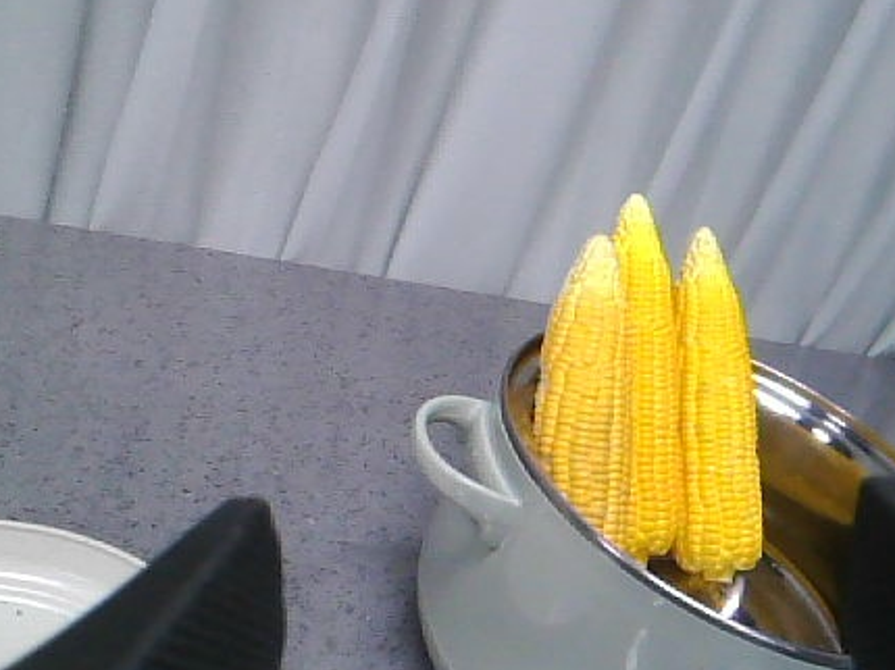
To slide the corn away from the centre of the photo, which side of it should you push on, right or left? Answer: left
Which side of the image has the corn in it, right or left? Answer: right
